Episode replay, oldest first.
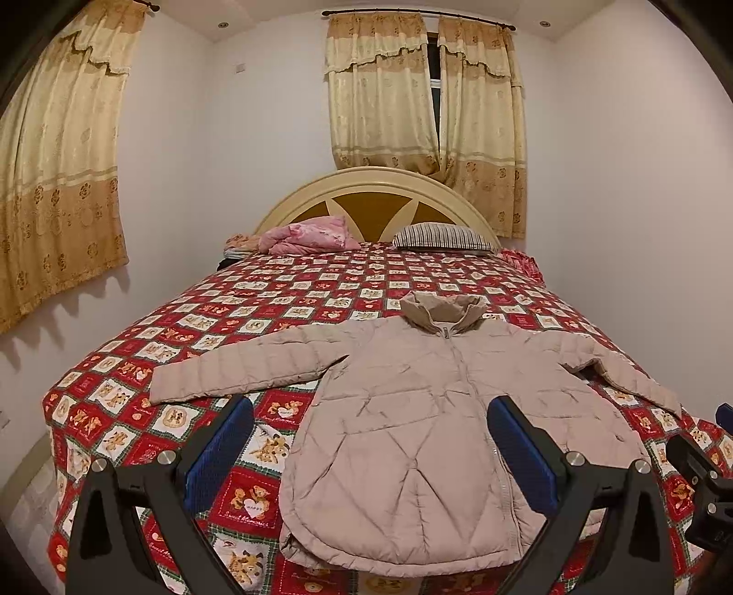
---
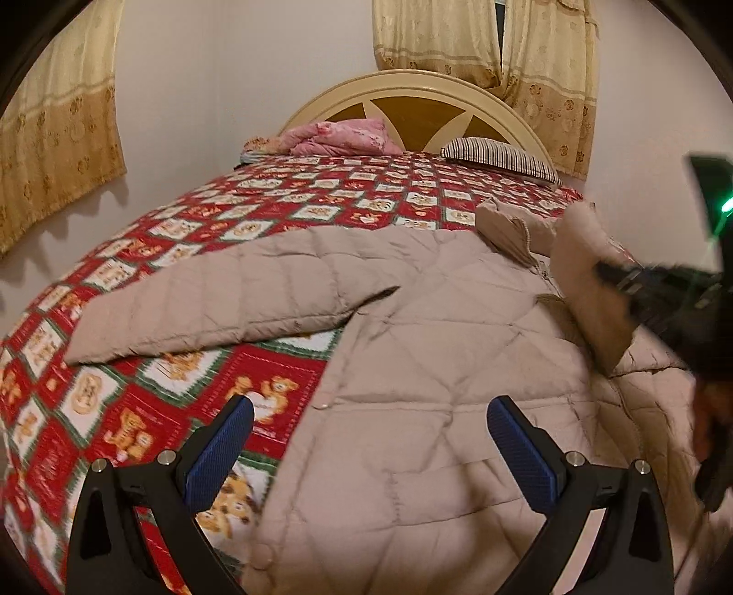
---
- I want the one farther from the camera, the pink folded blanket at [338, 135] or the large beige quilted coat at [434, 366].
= pink folded blanket
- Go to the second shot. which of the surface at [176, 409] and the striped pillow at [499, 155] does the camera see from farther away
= striped pillow at [499, 155]
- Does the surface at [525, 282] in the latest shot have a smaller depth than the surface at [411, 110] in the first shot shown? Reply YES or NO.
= YES
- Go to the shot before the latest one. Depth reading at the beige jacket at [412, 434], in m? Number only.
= 0.31
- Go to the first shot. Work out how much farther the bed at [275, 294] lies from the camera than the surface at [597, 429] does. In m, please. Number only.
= 0.71
